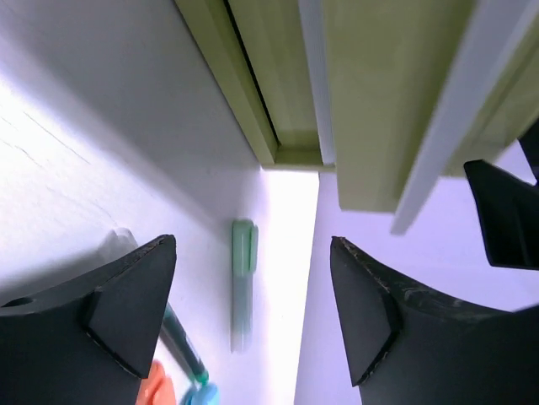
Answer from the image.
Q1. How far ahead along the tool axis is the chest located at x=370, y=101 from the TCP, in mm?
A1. About 63 mm

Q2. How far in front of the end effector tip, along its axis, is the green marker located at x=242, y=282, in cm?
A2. About 5 cm

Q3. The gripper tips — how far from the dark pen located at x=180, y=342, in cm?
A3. About 9 cm

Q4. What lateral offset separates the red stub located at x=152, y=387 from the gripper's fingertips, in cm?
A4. Left by 5 cm

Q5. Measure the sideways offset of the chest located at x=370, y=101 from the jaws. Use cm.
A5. Right by 6 cm

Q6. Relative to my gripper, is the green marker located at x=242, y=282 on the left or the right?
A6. Left

